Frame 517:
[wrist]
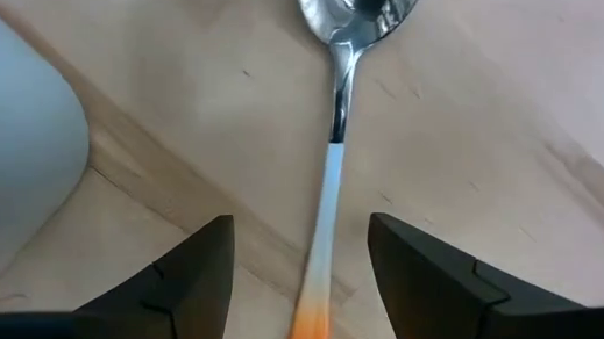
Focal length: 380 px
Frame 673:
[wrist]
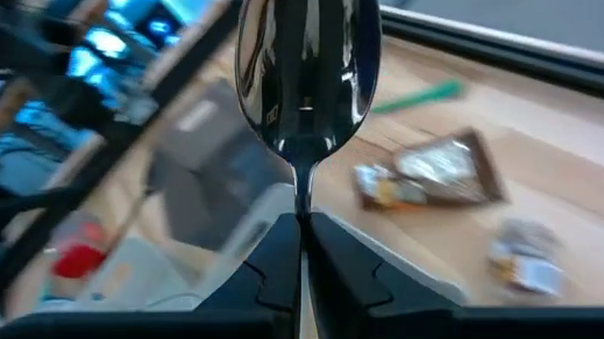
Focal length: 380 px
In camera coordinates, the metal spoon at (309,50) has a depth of 3.8 inches.
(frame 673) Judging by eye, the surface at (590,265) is 10.7 inches from the camera.
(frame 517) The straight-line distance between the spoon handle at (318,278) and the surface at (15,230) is 3.4 inches.
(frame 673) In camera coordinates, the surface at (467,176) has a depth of 13.5 inches.
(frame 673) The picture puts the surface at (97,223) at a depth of 23.2 inches.
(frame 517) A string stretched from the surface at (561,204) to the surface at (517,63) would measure 1.7 inches.
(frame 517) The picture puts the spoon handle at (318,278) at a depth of 4.4 inches.
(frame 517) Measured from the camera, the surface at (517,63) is 4.1 inches away.
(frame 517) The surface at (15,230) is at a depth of 3.9 inches.
